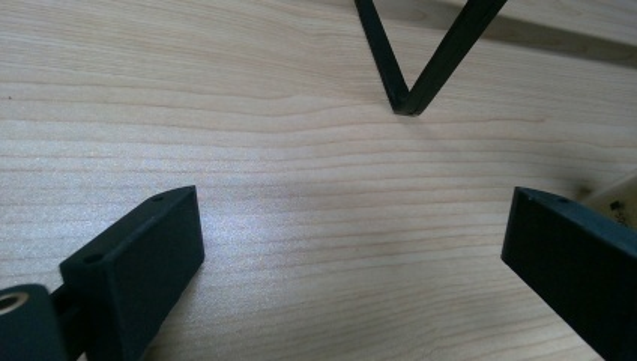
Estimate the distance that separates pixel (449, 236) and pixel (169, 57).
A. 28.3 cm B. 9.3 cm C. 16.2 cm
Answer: C
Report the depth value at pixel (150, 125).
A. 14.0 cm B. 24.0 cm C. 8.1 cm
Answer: A
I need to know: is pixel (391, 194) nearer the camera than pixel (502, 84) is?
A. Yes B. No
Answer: A
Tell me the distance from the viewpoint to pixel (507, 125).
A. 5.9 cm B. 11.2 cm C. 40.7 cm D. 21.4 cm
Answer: D
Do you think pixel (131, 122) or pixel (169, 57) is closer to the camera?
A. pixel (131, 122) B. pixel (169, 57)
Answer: A
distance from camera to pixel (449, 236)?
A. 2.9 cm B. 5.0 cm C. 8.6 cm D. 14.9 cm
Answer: D
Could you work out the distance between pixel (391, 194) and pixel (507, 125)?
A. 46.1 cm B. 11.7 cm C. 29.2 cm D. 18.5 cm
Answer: B
